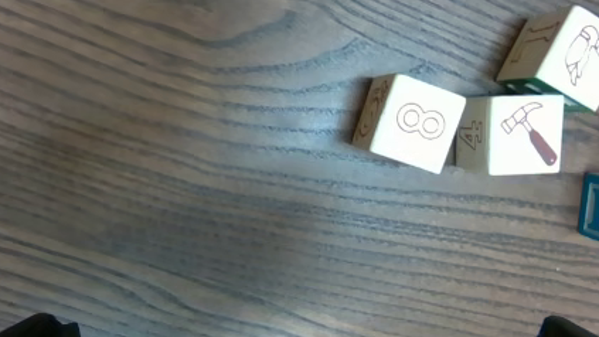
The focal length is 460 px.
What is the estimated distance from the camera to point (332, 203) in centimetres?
20.0

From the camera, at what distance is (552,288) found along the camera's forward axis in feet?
0.725

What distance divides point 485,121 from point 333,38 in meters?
0.068

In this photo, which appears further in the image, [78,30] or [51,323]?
[78,30]

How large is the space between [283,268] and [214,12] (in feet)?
0.364

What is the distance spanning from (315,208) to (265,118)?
0.044 metres

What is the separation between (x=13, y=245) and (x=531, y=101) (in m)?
0.213

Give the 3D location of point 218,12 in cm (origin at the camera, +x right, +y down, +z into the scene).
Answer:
(-3.2, -6.3, 18.4)

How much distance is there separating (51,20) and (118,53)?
27 millimetres

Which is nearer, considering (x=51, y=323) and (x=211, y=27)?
(x=51, y=323)

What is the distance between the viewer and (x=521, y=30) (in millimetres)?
200

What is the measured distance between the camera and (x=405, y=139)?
0.558 feet

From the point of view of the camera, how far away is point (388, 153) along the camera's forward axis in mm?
170

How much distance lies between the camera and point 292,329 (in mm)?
205

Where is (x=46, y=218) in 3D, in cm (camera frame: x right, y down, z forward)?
(-10.4, 2.1, 18.4)

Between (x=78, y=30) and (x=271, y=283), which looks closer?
(x=78, y=30)

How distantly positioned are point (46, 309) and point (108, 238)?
0.041 metres

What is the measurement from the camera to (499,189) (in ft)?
0.691

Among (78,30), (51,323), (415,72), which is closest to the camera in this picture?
(51,323)

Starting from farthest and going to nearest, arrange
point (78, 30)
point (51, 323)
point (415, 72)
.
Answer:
point (415, 72) → point (78, 30) → point (51, 323)

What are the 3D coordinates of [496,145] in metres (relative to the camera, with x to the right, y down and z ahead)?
(0.074, -0.009, 0.176)

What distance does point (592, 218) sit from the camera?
0.210 meters

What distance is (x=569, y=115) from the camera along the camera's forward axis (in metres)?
0.211
